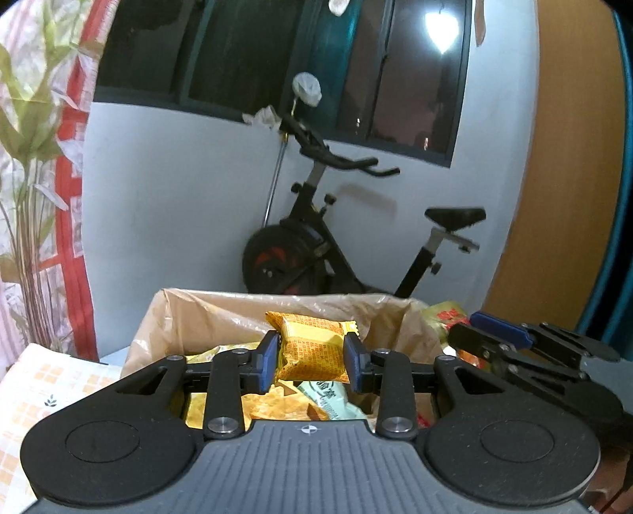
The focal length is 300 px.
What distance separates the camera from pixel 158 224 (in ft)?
3.533

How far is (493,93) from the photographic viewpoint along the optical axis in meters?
1.003

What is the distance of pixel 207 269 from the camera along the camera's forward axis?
1410mm

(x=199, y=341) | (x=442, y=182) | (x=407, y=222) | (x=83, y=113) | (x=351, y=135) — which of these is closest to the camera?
(x=199, y=341)

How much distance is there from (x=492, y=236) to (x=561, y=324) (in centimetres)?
64.1

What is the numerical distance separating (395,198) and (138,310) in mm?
1282

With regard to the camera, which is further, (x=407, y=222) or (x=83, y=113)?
(x=407, y=222)

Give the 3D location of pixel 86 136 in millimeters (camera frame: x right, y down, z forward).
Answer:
(-715, -420, 677)

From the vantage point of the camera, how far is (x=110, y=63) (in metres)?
0.741

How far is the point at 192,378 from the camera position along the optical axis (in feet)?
0.292

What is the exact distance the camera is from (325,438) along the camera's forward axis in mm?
56

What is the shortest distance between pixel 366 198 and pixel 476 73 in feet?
2.888

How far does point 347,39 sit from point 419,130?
82.3 cm

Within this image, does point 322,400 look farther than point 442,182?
No

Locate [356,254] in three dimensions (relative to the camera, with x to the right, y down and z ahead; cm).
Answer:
(24.2, -6.4, 152.0)

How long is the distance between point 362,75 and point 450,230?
43.58 inches

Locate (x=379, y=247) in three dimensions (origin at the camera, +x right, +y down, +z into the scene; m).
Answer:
(0.345, -0.097, 1.447)

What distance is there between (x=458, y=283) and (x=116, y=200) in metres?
1.474

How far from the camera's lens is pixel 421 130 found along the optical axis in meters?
1.316

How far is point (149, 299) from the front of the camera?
113.8cm

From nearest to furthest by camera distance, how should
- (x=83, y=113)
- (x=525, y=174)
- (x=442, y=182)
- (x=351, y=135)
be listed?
(x=83, y=113) < (x=525, y=174) < (x=442, y=182) < (x=351, y=135)

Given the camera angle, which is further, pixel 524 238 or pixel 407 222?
pixel 407 222

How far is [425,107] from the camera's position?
1275 mm
